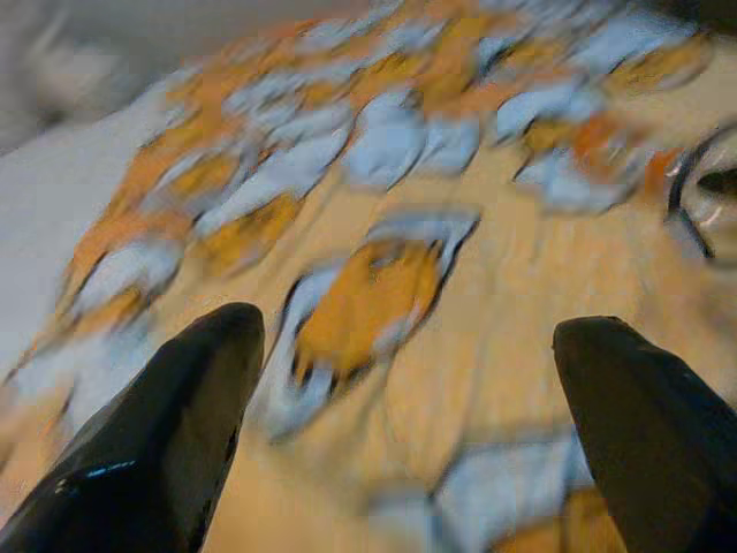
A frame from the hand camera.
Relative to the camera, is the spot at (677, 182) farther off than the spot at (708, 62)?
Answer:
no
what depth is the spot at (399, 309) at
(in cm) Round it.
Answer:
37 cm
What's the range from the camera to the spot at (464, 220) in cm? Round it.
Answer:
43 cm
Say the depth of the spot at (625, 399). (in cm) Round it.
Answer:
8 cm
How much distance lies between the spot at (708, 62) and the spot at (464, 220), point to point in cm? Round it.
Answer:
38 cm
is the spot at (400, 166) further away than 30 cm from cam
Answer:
yes
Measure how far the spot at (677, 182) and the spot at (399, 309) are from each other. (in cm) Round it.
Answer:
24 cm
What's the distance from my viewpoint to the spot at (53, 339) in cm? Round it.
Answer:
46 cm
